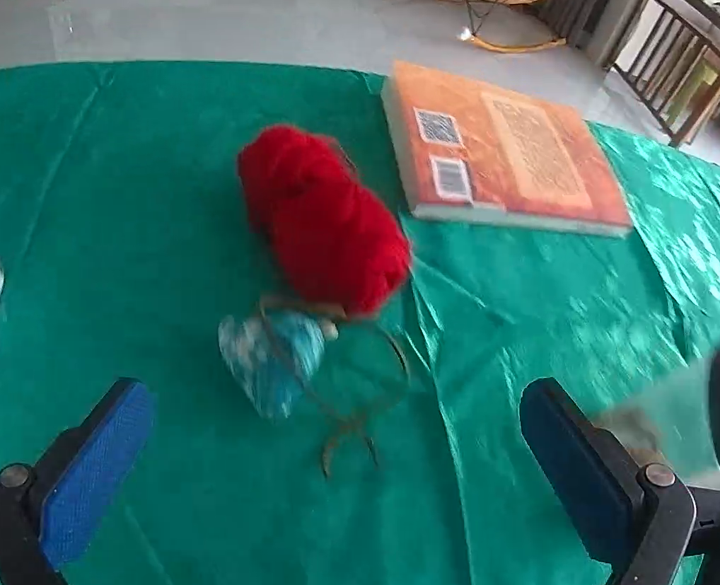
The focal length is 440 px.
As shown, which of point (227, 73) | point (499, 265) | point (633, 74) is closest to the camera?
point (499, 265)

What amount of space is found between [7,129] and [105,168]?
0.116m

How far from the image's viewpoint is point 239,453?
185 millimetres

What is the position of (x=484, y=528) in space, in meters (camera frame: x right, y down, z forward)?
(0.063, 0.119, 0.190)

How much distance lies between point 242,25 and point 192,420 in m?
1.623

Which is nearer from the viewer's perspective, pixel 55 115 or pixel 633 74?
pixel 55 115

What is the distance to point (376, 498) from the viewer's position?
189 mm

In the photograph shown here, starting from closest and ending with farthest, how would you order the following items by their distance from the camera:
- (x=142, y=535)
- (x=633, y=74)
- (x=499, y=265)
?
(x=142, y=535)
(x=499, y=265)
(x=633, y=74)

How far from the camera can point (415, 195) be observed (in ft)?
0.896

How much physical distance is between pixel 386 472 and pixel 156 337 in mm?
131

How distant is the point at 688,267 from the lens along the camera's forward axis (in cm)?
33.8

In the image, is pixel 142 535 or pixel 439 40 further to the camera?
pixel 439 40

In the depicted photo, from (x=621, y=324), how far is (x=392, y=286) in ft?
0.627

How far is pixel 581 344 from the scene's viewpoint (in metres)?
0.261

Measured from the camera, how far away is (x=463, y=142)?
0.297 metres

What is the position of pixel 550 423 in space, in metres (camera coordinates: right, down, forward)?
(0.045, 0.032, 0.094)

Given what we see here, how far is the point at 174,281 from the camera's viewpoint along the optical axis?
0.220m

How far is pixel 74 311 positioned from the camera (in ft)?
0.644

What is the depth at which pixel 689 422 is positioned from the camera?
19.3cm

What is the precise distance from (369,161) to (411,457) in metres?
0.200

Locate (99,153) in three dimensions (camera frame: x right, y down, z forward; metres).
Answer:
(-0.180, -0.093, 0.250)

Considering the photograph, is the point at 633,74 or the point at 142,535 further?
the point at 633,74

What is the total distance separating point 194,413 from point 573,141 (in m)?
0.364
